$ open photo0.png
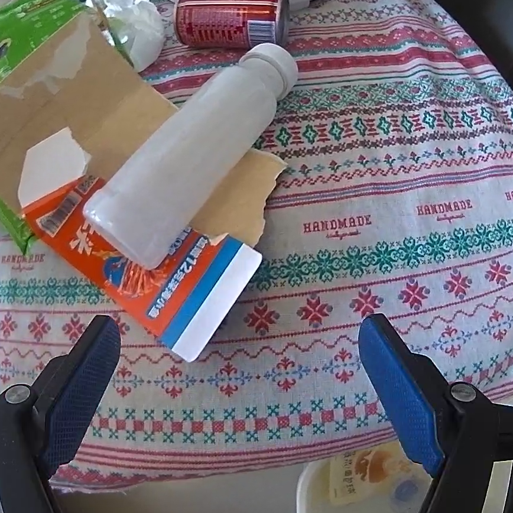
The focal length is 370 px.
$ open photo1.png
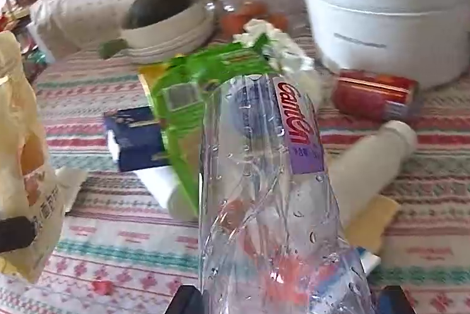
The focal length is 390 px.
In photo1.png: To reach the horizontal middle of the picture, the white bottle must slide left.
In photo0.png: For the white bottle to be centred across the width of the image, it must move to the right.
